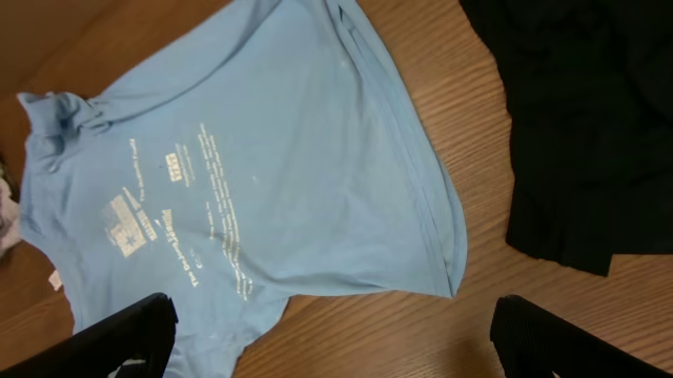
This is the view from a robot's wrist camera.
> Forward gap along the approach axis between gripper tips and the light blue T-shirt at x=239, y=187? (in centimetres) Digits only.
34.6
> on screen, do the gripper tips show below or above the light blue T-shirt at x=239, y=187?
below
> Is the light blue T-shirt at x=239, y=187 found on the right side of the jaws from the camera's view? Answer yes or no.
no
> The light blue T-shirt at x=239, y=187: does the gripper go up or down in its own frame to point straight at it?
down
